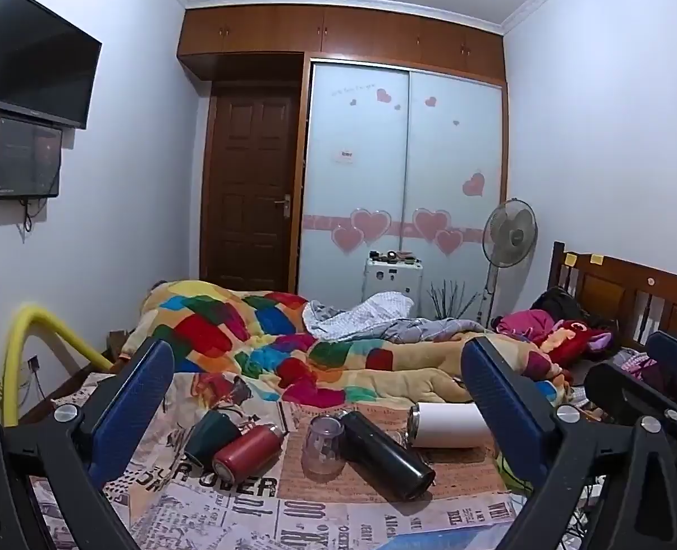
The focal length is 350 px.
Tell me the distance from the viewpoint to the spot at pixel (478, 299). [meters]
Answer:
2.399 m
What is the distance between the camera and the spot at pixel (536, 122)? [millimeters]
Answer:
1843 mm
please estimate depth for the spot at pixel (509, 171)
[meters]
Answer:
2.305 m
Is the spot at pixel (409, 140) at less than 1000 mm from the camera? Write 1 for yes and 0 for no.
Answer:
0
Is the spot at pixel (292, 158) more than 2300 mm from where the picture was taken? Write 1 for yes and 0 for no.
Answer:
1
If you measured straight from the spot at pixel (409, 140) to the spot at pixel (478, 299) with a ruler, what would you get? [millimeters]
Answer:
1256 mm
